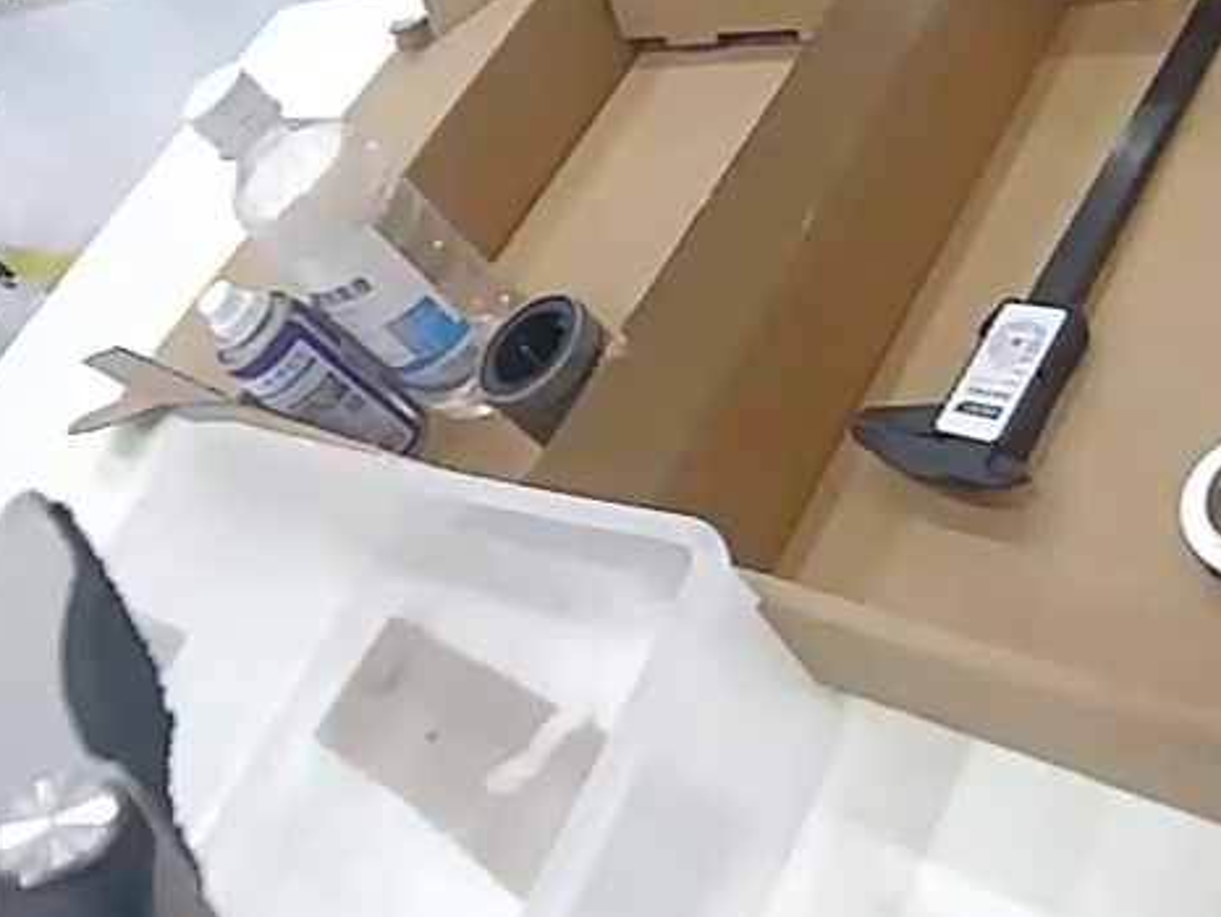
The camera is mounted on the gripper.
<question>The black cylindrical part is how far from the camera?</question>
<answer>The camera is 49cm from the black cylindrical part.</answer>
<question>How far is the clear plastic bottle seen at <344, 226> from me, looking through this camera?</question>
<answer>50cm, roughly.</answer>
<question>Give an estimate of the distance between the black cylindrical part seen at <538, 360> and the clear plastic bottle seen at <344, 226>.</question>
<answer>Approximately 9cm.</answer>
